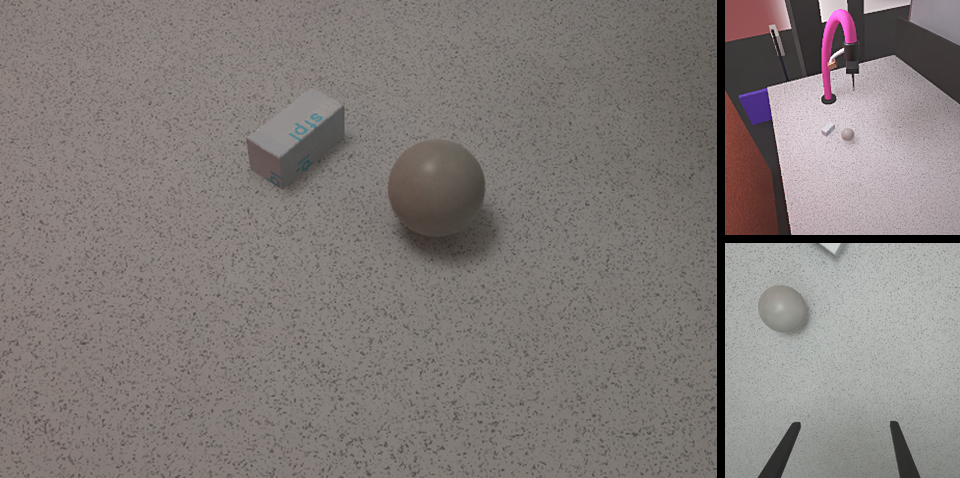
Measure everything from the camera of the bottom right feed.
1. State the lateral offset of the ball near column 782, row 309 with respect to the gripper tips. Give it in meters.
Left: 0.088 meters.
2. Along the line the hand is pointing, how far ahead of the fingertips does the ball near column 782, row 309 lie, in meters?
Approx. 0.168 meters.
